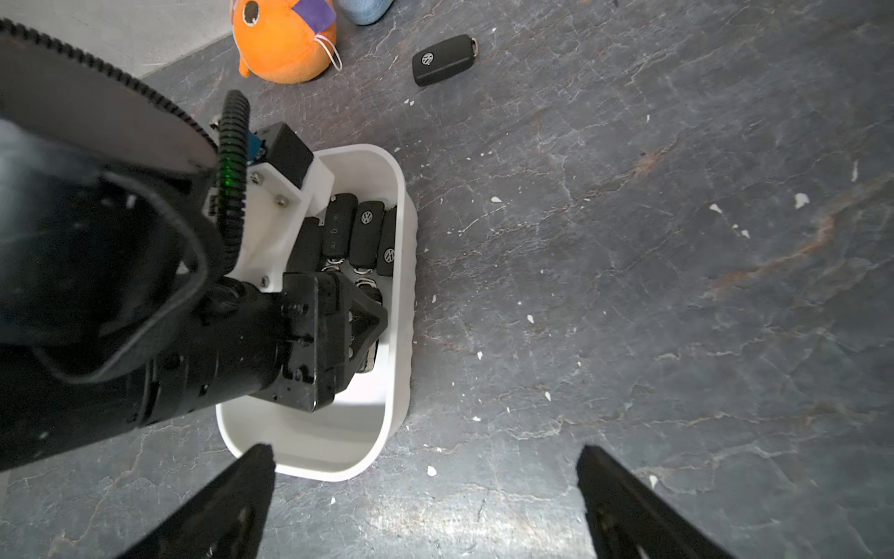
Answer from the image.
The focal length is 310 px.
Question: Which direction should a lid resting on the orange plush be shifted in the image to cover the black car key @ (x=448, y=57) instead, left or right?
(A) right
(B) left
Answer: A

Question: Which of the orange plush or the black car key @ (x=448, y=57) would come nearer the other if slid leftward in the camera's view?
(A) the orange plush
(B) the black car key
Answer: B

